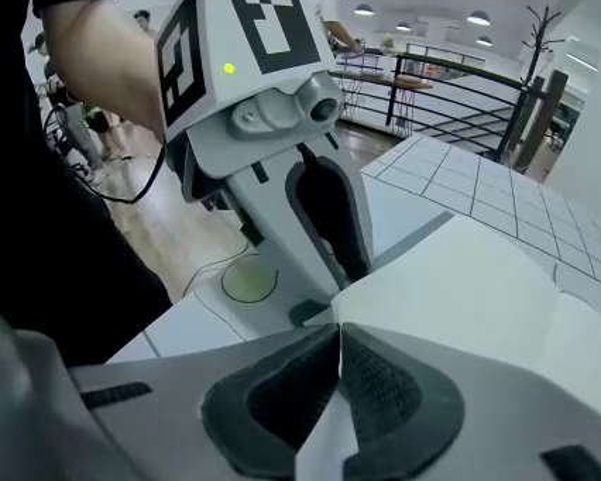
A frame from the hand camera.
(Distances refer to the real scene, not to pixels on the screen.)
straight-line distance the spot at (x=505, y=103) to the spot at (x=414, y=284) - 105.4 in
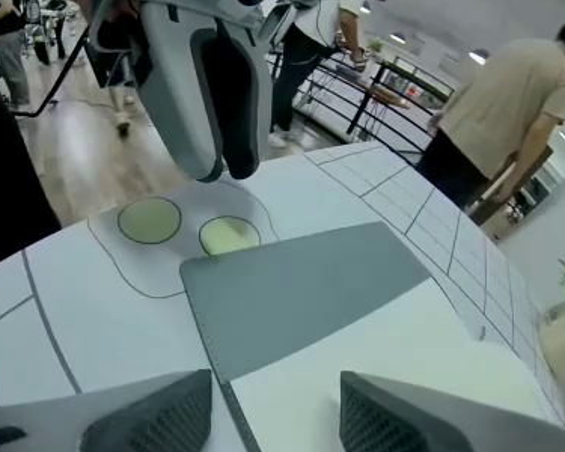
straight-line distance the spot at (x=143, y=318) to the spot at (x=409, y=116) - 104.9 in
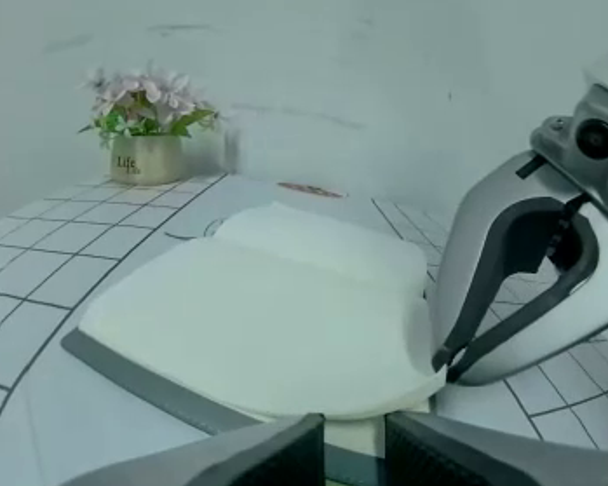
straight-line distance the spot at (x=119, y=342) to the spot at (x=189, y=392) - 2.2 in
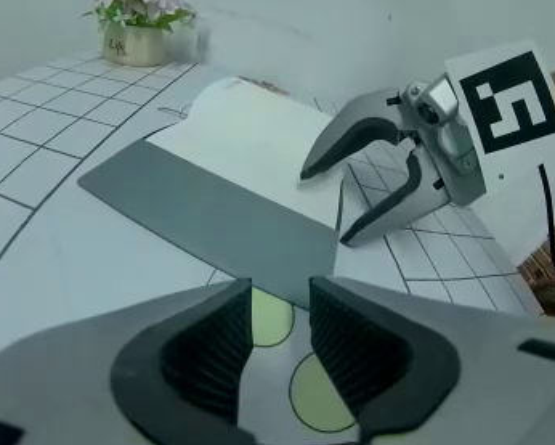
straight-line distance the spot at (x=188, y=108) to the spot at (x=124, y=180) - 7.1 in
